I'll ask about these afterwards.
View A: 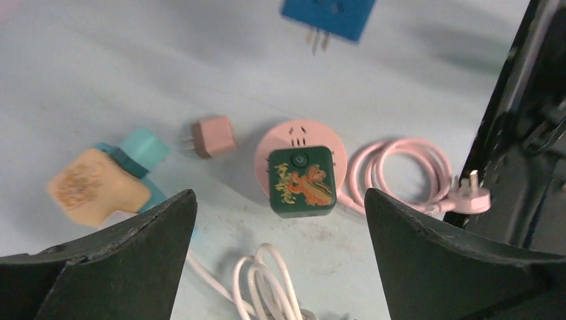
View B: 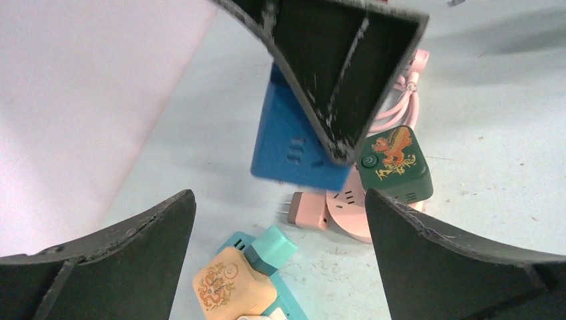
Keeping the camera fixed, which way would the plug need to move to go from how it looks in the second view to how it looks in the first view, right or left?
Left
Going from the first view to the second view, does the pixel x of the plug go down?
No
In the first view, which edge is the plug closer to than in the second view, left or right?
Left
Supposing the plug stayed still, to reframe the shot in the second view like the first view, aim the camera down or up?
Down
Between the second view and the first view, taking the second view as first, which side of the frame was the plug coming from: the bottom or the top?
The bottom
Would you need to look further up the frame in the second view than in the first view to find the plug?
No
